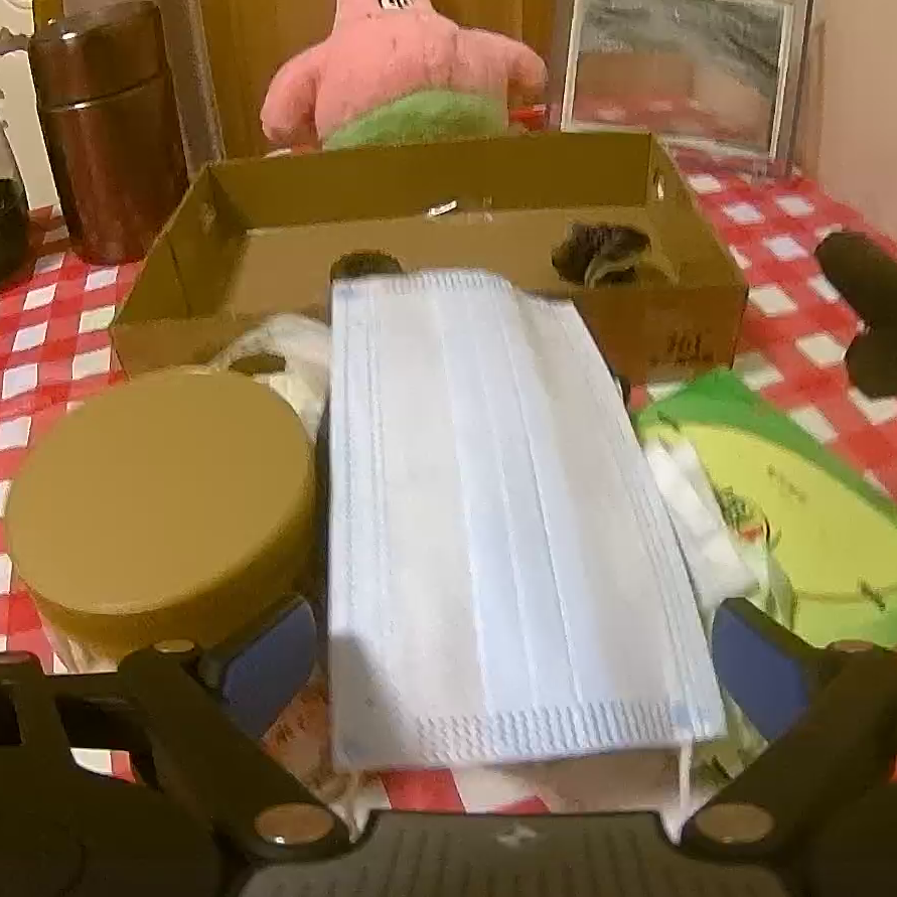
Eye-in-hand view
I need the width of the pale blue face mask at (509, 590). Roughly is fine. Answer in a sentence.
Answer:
From the image, the width of the pale blue face mask at (509, 590) is estimated at 9 centimetres.
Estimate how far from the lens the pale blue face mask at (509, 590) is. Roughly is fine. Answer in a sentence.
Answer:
The pale blue face mask at (509, 590) appears at a camera distance of 18 centimetres.
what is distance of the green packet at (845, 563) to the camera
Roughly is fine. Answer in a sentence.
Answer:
The distance from the camera to the green packet at (845, 563) is 22 centimetres.
